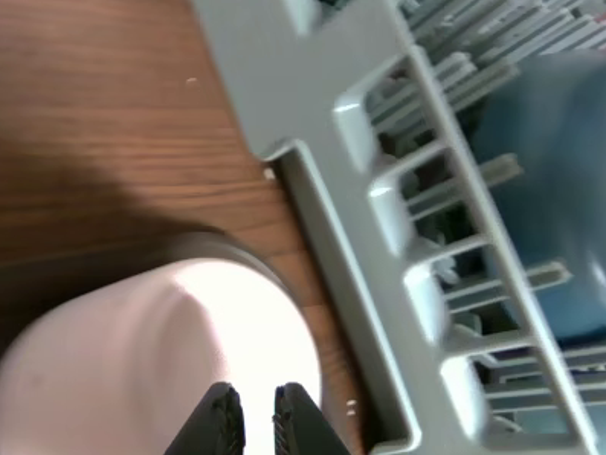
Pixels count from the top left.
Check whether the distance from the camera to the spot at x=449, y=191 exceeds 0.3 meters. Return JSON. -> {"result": false}
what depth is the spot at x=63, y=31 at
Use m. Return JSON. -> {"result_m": 0.21}
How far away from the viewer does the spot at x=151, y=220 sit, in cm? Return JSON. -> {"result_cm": 21}
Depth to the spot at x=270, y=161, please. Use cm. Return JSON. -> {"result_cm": 27}
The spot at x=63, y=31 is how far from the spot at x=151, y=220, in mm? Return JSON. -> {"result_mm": 95}
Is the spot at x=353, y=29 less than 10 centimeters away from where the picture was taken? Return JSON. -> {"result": false}
